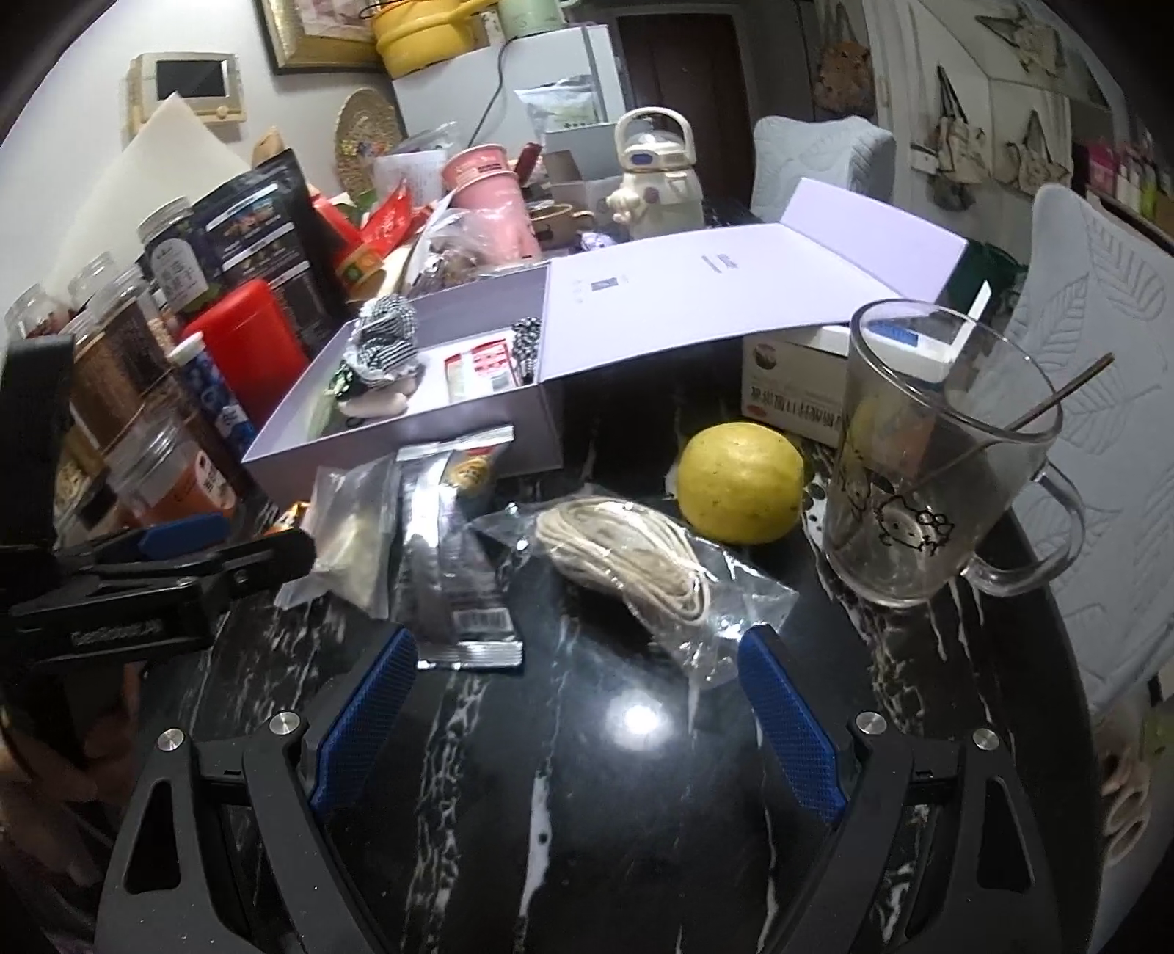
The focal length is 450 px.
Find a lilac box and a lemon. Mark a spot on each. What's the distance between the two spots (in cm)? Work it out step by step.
Lilac box: at (650, 296), depth ≈ 25.8 cm
Lemon: at (739, 475), depth ≈ 17.3 cm
Offset in the image plane ≈ 11.8 cm
Depth offset = 25.8 − 17.3 = 8.5 cm
Distance = √(offset in the image plane² + depth offset²) = √(11.8² + 8.5²) = 14.5 cm
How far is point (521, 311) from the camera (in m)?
0.405
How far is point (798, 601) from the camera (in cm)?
17.9
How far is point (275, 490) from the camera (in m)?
0.272
